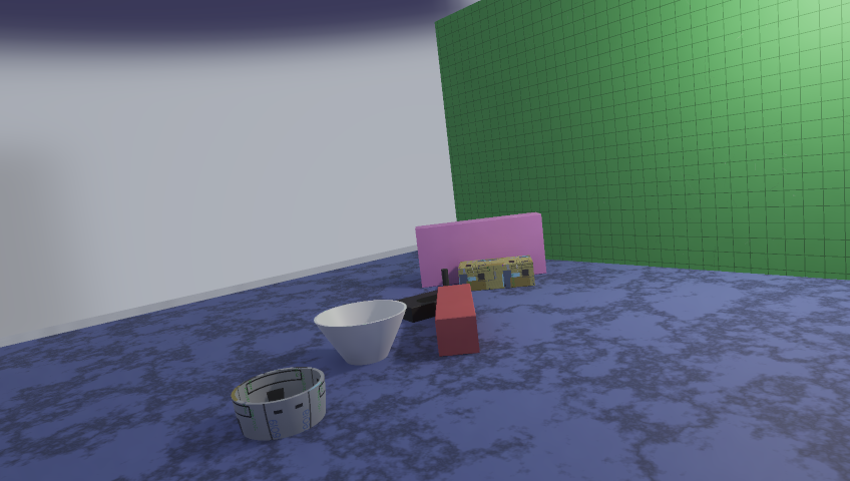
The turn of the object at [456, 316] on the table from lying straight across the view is 87°.
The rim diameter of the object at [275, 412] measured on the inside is 71mm.
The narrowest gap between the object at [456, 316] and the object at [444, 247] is 191mm.
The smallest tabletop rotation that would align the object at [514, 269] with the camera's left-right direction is 7°.
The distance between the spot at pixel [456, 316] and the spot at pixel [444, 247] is 344mm.
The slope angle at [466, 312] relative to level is 2°.
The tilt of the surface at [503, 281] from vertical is 0°.
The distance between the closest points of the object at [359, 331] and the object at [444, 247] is 274mm.
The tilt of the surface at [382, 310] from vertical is 27°.
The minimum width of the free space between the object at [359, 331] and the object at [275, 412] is 60mm.
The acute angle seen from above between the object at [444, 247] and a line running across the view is 1°.
